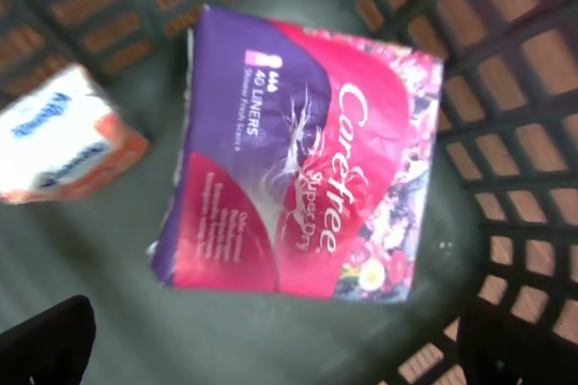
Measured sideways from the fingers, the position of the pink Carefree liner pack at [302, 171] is 0.6 inches to the right.
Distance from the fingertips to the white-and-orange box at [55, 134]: 3.9 inches.
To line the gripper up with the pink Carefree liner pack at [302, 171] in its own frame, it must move 0.5 inches up.
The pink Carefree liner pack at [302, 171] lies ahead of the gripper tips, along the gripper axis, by 3.0 inches.
